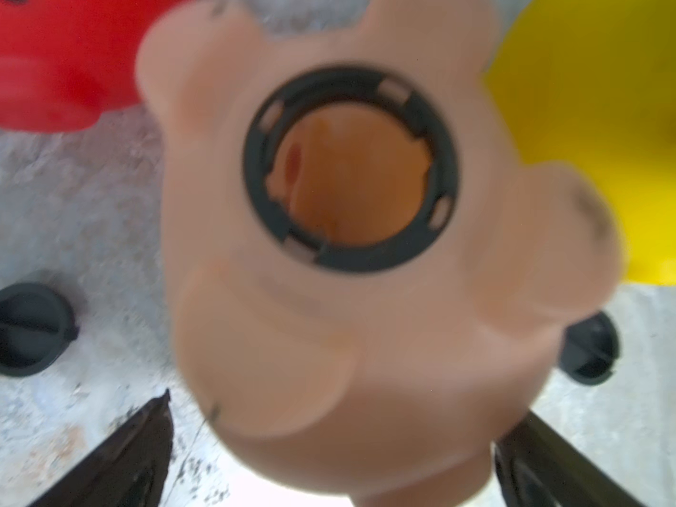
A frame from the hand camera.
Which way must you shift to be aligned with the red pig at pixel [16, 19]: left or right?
left
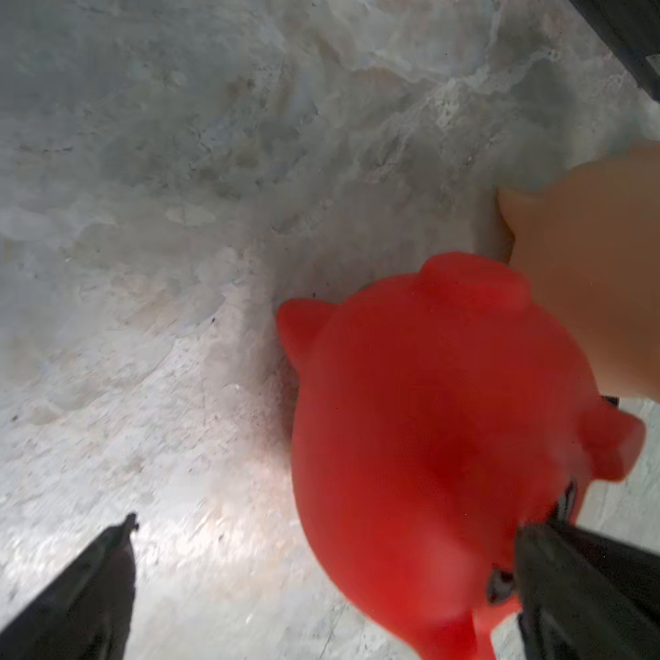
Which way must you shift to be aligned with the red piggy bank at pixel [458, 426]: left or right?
right
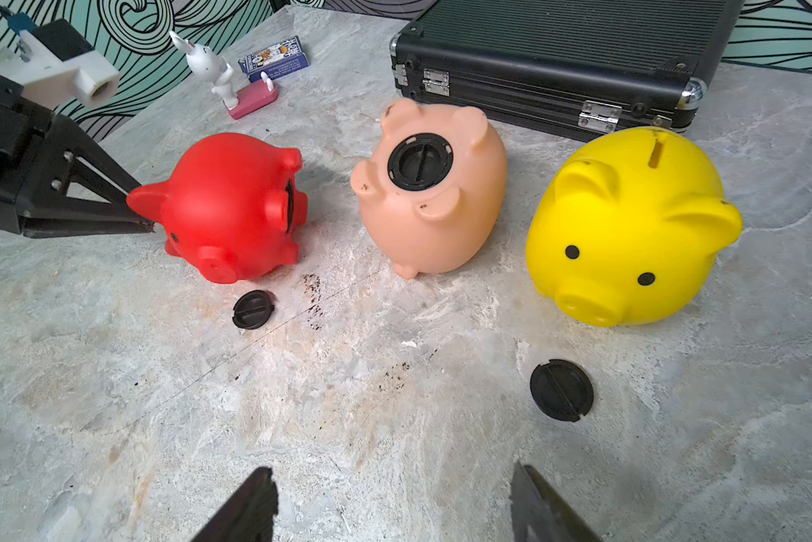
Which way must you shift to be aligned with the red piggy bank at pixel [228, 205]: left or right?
left
